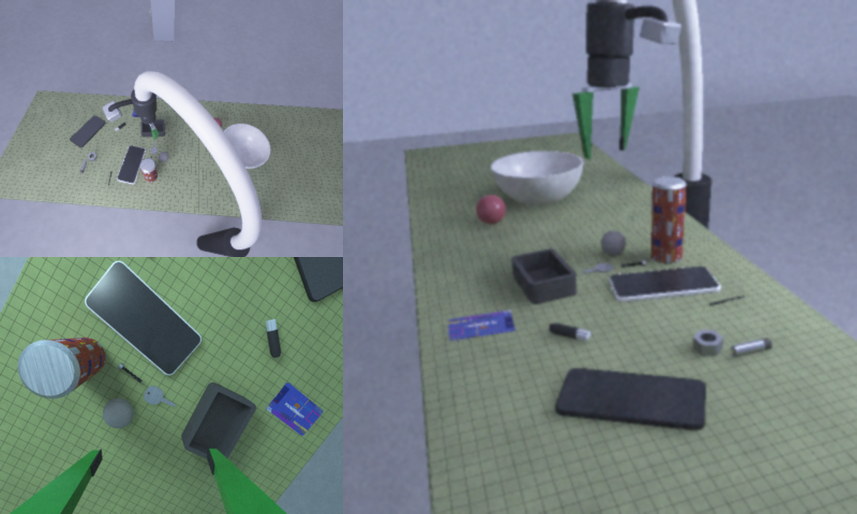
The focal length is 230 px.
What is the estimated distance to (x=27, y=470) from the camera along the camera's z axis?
1.194 ft

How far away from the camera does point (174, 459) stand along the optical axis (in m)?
0.382

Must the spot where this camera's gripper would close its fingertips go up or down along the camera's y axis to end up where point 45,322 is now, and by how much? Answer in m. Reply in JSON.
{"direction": "up", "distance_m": 0.136}

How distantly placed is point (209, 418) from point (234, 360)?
0.096m

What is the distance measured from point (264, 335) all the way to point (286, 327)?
0.111ft

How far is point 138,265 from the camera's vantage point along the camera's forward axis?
1.032 feet

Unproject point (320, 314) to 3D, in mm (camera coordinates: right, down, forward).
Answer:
(224, -107, 352)

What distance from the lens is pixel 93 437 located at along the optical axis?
0.362 m

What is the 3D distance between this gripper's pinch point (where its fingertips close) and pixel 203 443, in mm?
222

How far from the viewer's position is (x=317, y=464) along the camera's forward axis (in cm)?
130.2

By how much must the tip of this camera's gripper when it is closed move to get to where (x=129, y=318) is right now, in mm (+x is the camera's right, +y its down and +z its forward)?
(-45, -142, 151)

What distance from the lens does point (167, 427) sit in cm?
36.9

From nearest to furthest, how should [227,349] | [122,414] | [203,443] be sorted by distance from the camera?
[122,414], [227,349], [203,443]

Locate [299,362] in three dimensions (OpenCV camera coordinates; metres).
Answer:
(0.201, -0.036, 0.365)

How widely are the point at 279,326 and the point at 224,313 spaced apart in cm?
8.7

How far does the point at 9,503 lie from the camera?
373 millimetres

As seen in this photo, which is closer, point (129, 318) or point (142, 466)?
point (129, 318)

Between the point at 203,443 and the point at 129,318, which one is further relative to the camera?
the point at 203,443

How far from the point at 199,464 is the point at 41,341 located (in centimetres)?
29.8

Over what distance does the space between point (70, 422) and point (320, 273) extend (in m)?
0.422

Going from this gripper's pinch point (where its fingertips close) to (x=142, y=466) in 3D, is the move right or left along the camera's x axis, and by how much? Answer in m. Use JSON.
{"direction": "left", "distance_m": 0.035}

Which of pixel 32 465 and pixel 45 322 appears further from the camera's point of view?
pixel 32 465

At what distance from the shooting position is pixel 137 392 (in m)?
0.352

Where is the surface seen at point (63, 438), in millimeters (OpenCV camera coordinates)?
(-165, 81, 358)

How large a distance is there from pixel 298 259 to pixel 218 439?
28.6 centimetres

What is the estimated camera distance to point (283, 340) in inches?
13.98

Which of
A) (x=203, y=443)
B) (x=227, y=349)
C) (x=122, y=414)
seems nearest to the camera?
(x=122, y=414)
